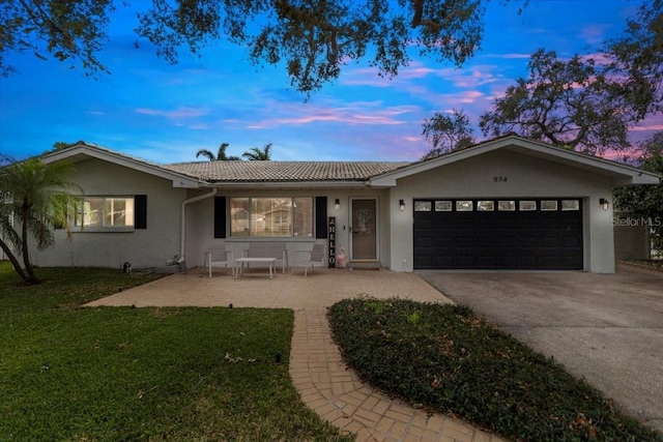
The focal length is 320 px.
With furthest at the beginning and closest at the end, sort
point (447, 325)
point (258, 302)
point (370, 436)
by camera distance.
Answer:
point (258, 302)
point (447, 325)
point (370, 436)

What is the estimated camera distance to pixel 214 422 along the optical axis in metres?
2.64

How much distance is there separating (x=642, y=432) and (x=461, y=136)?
23649mm

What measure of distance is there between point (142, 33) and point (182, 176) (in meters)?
4.14

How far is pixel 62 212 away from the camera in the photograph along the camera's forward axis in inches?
337

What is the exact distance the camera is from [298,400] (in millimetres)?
3021

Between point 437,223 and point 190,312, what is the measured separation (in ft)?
25.9

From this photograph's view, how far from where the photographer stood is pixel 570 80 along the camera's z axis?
63.9ft

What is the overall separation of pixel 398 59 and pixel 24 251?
10152 mm

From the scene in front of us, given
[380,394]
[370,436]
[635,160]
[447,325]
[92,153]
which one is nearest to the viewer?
[370,436]

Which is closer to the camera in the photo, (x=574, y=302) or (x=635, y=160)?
(x=574, y=302)

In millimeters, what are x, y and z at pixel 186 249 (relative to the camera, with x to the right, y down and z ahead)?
(-4745, 952, 10555)

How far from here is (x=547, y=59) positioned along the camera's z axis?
20188mm

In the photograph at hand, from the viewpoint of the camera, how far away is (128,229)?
10.7m

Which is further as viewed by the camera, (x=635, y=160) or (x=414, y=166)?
(x=635, y=160)

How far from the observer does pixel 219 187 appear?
10.6m

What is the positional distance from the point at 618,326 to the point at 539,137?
795 inches

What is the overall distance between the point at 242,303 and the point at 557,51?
2366cm

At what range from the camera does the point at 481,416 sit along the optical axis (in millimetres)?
2688

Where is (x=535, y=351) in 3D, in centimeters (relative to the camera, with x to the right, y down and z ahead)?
(260, 167, 411)

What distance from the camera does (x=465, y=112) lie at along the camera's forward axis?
23188mm

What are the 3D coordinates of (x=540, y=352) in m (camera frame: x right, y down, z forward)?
(2.65, 1.67, 4.09)

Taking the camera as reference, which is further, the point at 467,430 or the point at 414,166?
the point at 414,166
